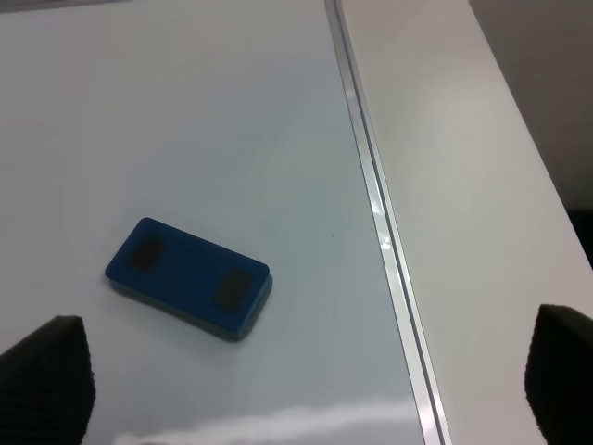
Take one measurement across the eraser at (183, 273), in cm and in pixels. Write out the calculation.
True span ≈ 11.1 cm
Edges: (121, 246), (261, 309)
Apparent span = √((261 − 121)² + (309 − 246)²) = 154 px
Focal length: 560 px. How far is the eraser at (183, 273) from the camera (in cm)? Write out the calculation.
Distance = focal length × true span / apparent span = 560 × 11.1 / 154 = 40.4 cm
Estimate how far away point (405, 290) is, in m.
0.43
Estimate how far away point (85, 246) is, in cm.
44.3
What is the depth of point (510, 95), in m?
0.56
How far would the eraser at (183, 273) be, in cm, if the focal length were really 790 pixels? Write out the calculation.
Distance = focal length × true span / apparent span = 790 × 11.1 / 154 = 56.9 cm
